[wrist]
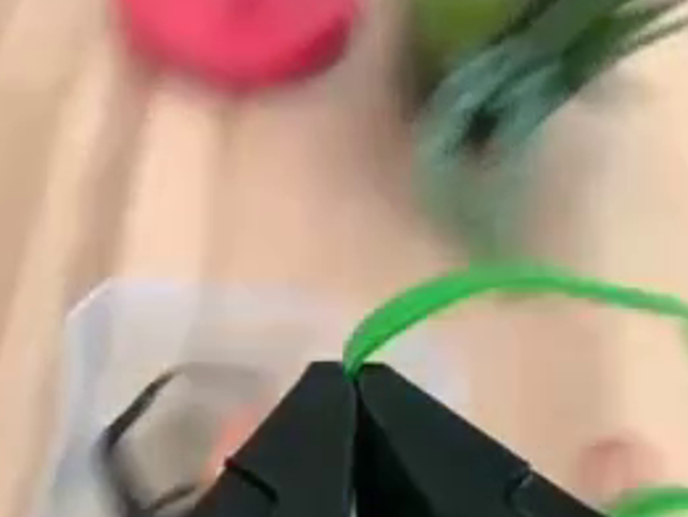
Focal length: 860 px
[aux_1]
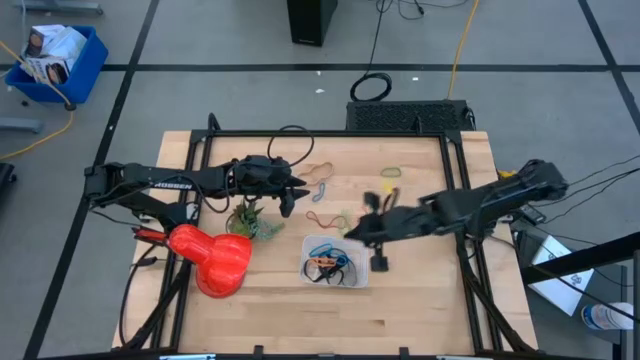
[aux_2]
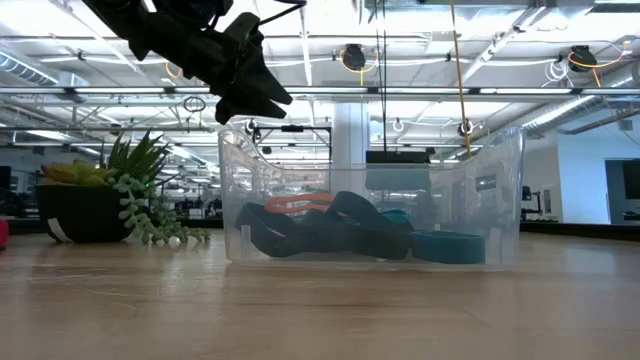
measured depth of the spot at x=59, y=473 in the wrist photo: 13.5 in
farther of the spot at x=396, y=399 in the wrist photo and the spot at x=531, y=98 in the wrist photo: the spot at x=531, y=98 in the wrist photo
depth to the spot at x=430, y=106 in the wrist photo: 16.9 in
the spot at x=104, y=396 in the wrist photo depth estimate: 14.3 in
